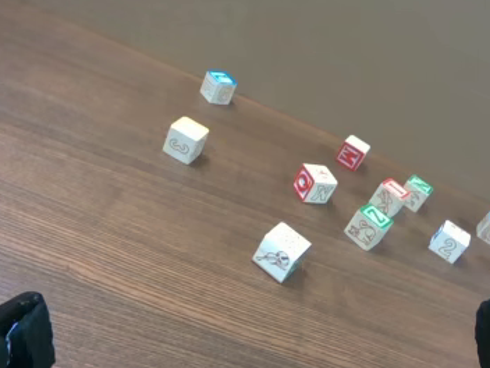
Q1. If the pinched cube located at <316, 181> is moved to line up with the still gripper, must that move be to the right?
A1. nope

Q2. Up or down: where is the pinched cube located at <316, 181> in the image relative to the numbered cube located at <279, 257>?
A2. up

